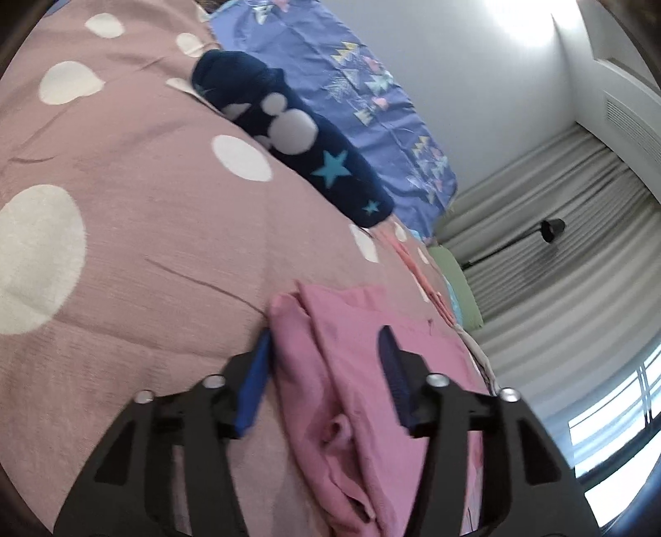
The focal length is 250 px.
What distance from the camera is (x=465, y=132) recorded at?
4.045ft

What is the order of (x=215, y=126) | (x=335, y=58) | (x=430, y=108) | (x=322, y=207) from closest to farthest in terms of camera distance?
1. (x=215, y=126)
2. (x=322, y=207)
3. (x=335, y=58)
4. (x=430, y=108)

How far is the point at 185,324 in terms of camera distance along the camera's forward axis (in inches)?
3.69

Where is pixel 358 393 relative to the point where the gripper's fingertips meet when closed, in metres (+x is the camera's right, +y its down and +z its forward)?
(0.018, 0.039, 0.006)

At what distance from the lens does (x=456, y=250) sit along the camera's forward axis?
152.7 cm

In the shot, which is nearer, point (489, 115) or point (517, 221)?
point (489, 115)

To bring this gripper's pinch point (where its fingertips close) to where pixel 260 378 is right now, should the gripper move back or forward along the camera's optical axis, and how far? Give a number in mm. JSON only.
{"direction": "back", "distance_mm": 34}

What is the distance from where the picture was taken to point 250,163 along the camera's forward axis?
208mm

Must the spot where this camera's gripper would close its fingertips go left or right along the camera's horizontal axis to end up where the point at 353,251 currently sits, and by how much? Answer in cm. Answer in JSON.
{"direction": "right", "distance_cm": 2.8}

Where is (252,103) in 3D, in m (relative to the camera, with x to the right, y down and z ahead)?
(-0.091, -0.196, 0.248)

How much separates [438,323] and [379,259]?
0.205 m

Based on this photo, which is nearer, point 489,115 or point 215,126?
point 215,126

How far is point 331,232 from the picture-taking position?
0.268 metres

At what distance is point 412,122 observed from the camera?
100.9 cm

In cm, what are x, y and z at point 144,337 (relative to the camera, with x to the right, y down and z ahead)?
(-7.0, 2.6, 7.6)

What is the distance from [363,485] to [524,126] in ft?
6.726

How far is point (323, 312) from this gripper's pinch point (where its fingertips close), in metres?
0.032

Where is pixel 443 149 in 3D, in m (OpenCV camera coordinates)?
(0.698, -0.722, 1.314)

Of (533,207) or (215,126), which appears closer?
(215,126)

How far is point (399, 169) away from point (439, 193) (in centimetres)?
34.4

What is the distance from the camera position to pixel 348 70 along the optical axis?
2.492 ft

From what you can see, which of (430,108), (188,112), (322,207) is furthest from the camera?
(430,108)

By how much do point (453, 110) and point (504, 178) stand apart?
69.6 cm

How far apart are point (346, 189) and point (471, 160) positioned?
1.524 m

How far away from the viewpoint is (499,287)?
4.031 ft

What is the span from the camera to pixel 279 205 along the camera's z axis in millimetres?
210

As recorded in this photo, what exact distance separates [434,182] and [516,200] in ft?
2.262
